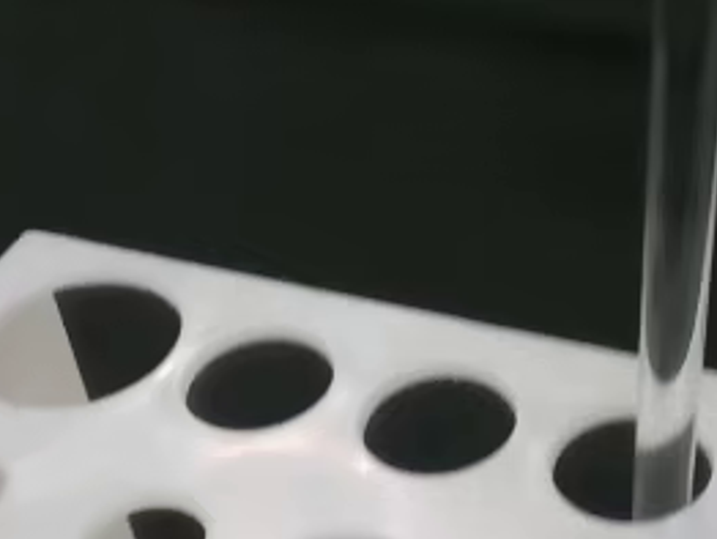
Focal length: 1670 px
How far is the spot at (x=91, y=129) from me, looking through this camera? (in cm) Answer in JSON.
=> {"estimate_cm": 46.5}
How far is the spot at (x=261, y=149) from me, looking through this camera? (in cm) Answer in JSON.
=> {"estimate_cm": 44.9}
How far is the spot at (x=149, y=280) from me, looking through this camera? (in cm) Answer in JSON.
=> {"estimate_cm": 26.7}
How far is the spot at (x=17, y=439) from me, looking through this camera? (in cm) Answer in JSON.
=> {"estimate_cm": 24.3}
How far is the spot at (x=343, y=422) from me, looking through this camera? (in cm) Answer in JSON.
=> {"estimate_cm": 23.6}
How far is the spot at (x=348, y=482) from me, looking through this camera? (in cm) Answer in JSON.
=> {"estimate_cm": 22.7}
